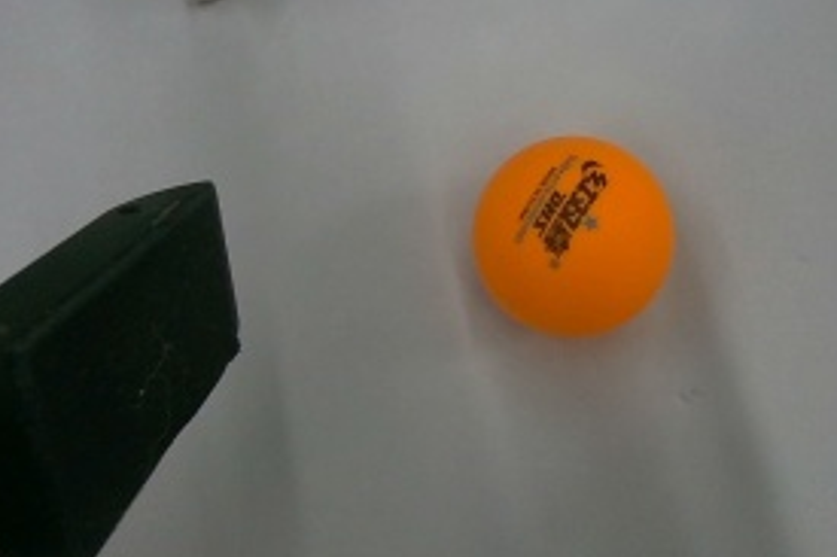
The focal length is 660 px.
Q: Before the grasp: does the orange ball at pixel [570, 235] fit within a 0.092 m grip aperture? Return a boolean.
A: true
